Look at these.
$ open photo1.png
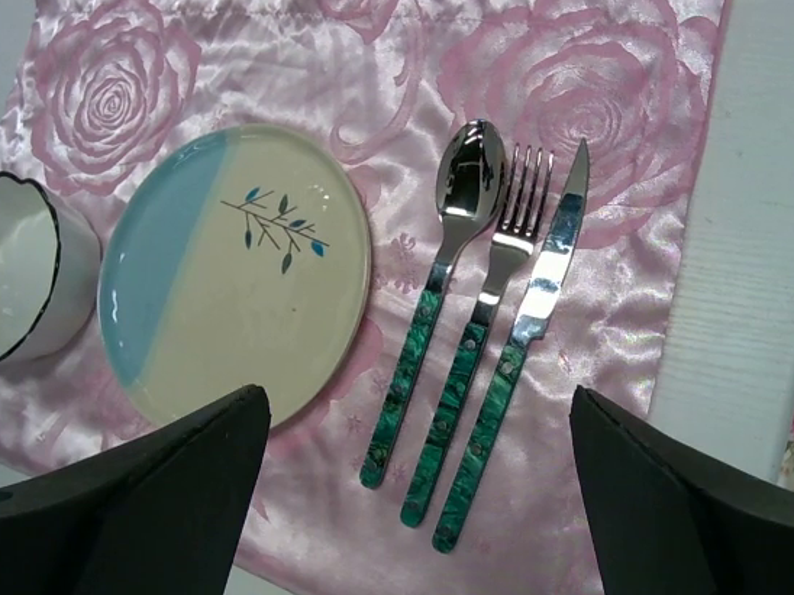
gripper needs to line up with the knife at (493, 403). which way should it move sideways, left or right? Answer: right
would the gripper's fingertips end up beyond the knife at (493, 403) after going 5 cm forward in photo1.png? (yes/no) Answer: no
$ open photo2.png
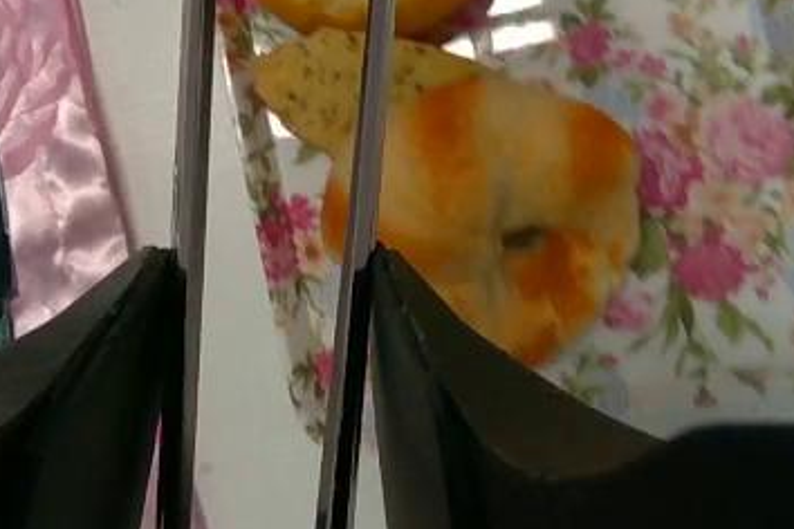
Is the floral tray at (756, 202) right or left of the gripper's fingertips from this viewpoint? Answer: right
